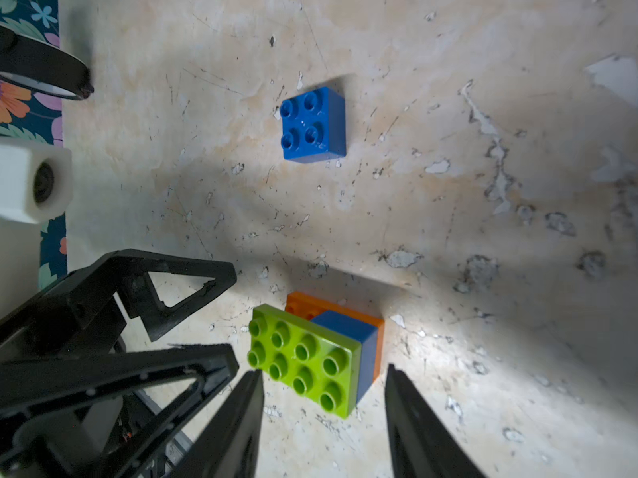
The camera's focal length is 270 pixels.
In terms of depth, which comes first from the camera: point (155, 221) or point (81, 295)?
point (81, 295)
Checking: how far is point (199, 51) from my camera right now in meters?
0.214
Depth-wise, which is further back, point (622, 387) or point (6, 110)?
point (6, 110)
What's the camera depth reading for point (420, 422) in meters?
0.071
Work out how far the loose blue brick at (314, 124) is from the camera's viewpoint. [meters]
0.138
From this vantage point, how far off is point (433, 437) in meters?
0.066
